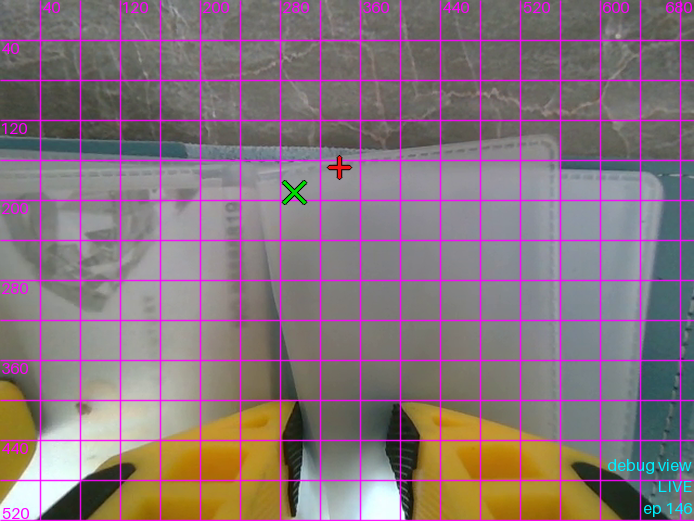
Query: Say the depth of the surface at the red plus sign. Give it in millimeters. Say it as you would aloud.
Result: seventy-six millimetres
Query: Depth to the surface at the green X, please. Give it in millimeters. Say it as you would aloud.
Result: seventy-seven millimetres
